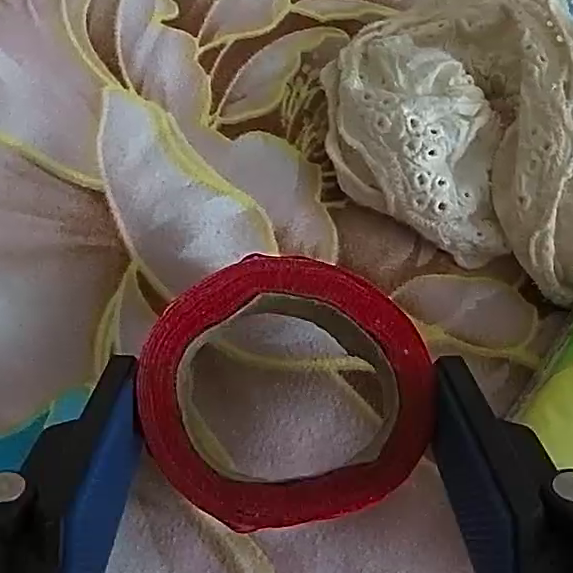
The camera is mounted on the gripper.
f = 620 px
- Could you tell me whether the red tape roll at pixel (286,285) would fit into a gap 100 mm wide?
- Yes
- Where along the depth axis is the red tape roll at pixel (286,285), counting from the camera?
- 117 mm
